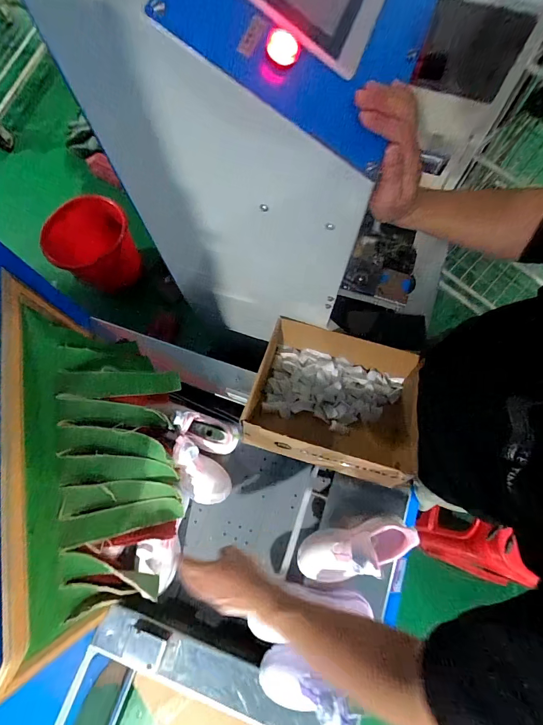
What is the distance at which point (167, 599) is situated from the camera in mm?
719

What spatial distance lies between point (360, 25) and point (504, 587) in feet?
4.768

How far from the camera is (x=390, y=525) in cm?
62.4

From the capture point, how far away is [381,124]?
14.18 inches

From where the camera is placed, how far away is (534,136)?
1125 millimetres

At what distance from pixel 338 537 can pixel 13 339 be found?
26.01 inches

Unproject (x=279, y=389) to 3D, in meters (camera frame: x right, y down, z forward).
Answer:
(0.017, 0.060, 0.770)

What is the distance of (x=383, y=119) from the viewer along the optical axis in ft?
1.181

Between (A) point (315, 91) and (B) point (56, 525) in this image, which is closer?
(A) point (315, 91)

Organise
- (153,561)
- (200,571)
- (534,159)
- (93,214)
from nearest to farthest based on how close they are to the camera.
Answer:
(200,571) → (153,561) → (534,159) → (93,214)

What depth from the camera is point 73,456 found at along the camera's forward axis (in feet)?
1.945

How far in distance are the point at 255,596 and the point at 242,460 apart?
12.48 inches

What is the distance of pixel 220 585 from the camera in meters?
0.512

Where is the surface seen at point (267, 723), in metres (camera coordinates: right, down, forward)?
(-0.007, 0.632, 0.611)

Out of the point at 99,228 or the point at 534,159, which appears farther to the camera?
the point at 99,228

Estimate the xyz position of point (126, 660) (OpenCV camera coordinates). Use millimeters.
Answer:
(-266, 547, 640)

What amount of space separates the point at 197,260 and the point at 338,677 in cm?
63.2

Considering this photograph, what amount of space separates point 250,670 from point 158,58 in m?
0.884

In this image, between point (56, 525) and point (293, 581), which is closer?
point (56, 525)

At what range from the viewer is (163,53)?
30.1 centimetres

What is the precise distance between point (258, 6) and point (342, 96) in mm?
108

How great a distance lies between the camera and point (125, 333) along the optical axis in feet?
2.740

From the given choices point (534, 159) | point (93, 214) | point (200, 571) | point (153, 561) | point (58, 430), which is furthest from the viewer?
point (93, 214)
